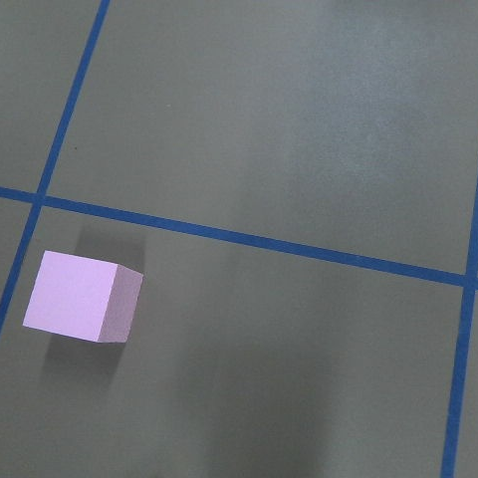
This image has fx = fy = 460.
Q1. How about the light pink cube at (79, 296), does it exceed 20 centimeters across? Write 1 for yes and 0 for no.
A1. 0

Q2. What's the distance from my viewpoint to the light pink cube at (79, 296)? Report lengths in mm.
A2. 354

